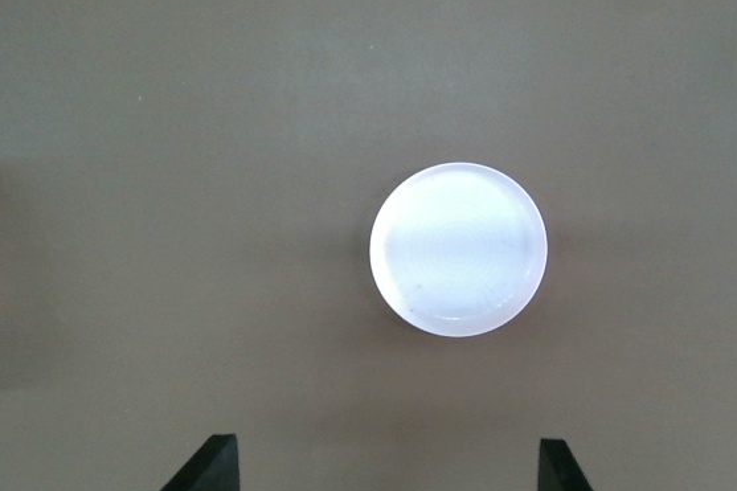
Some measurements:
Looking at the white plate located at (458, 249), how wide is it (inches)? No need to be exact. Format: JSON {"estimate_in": 7}
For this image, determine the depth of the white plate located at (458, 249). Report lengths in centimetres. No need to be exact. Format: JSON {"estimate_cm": 55}
